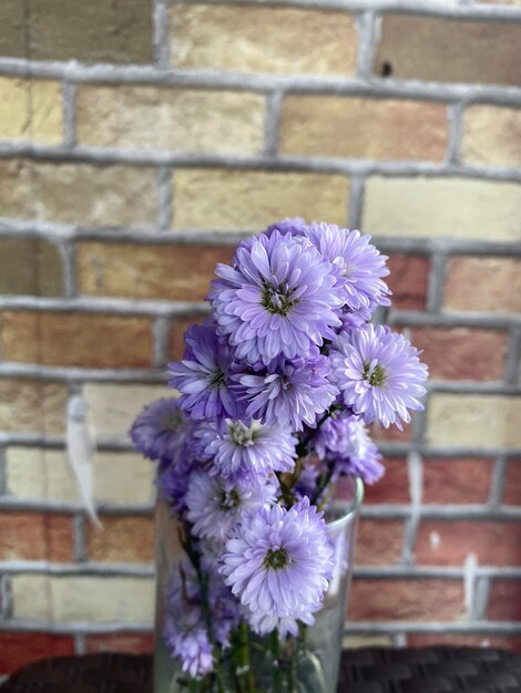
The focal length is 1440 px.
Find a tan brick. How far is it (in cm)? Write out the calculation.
Pixel: (263, 39)
Opposite edges: (172, 34), (356, 43)
Apparent size = √((356 − 172)² + (43 − 34)²) = 184 px
True size ≈ 20.5 cm
Depth = focal length × true size / apparent size = 1440 × 20.5 / 184 = 160.4 cm
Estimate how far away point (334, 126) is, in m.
1.644
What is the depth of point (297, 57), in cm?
161.3
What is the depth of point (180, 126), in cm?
163.3
